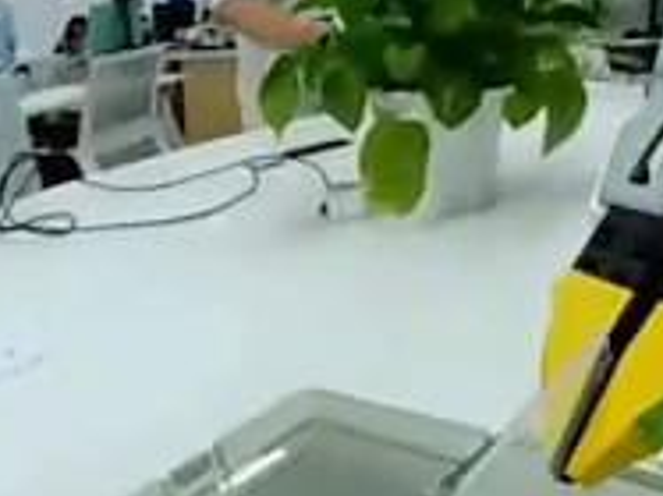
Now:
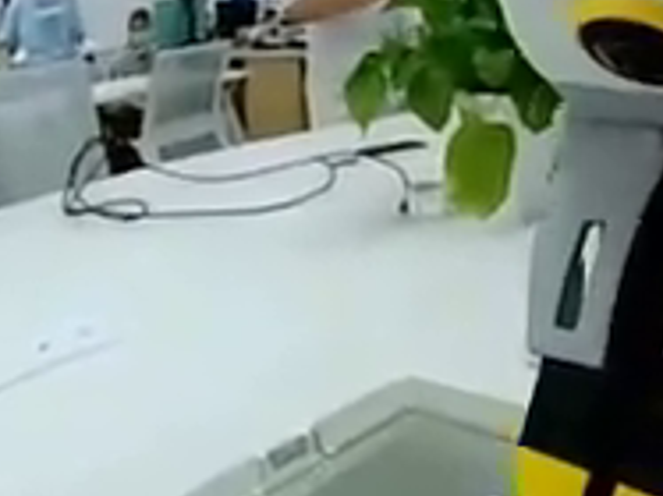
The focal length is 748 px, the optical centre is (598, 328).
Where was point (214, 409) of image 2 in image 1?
[130, 426]
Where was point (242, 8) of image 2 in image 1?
[180, 10]
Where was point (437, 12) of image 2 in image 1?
[351, 10]
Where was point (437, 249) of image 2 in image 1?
[357, 250]
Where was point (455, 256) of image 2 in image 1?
[374, 256]
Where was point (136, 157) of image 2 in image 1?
[74, 167]
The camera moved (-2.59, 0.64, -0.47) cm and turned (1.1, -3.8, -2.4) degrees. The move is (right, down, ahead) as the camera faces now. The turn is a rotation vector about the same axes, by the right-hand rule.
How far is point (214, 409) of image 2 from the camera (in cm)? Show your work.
Same point in image 1: (130, 426)
Lens distortion: too large to triangulate
Depth ≈ 38.3 cm
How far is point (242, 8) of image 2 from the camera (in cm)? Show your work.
Same point in image 1: (180, 10)
Lens distortion: too large to triangulate
Depth ≈ 464.8 cm
